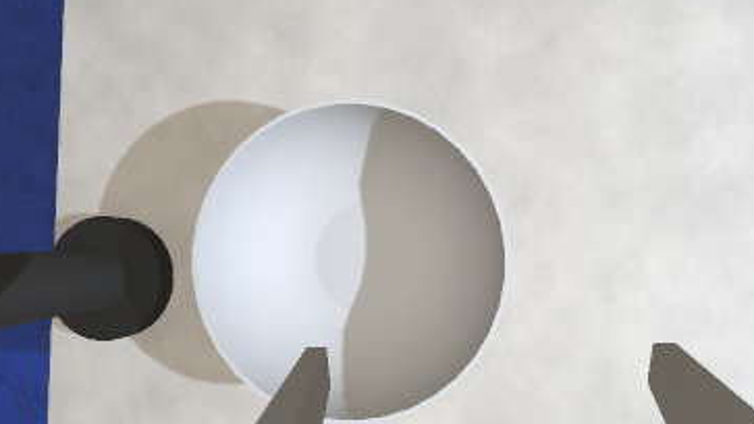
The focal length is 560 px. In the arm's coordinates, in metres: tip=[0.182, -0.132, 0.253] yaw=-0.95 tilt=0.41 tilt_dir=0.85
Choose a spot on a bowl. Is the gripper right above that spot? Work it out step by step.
Bowl: at (352, 256)
Spot straight below the gripper: (489, 290)
Error right in the picture ≈ -0.096 m
Error up in the picture ≈ 0.021 m
Picture right, in the arm's axes = (cos(yaw), sin(yaw)) = (cos(-0.95), sin(-0.95)) = (0.582, -0.813)
Picture up, in the arm's axes = (-sin(yaw), cos(yaw)) = (0.813, 0.582)
Move = error right · picture right + error up · picture up = -0.096 · (0.582, -0.813) + 0.021 · (0.813, 0.582) = (-0.039, 0.090) m
Target = tip + move = (0.182, -0.132) + (-0.039, 0.090) = (0.143, -0.042) m
Length of the move = √((-0.039)² + 0.090²) = 0.098 m
Lined up (within 0.02 m)? 0.098 ≥ 0.02, so no
